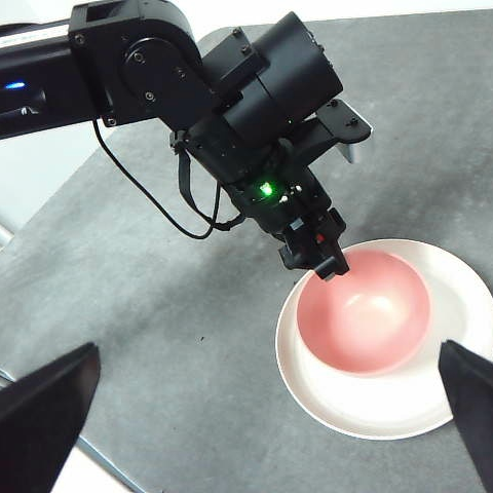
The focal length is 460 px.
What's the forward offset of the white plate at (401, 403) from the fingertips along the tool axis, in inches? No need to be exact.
~9 inches

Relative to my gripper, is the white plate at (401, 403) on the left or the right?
right

